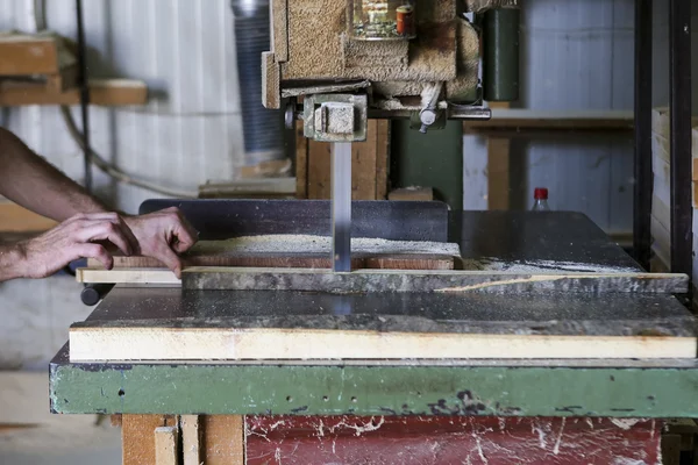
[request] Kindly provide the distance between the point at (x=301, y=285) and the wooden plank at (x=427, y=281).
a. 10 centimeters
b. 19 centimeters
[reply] b
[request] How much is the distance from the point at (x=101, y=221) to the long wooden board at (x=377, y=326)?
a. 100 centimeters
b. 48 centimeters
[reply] b
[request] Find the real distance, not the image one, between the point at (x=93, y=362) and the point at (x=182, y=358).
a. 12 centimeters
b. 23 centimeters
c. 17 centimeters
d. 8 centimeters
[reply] a
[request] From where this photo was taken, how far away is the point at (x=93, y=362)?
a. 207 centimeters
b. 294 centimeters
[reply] a
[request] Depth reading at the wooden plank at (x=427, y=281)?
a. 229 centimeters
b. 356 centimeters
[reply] a
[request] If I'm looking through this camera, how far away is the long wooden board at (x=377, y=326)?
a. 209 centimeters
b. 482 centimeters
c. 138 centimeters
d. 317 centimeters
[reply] a
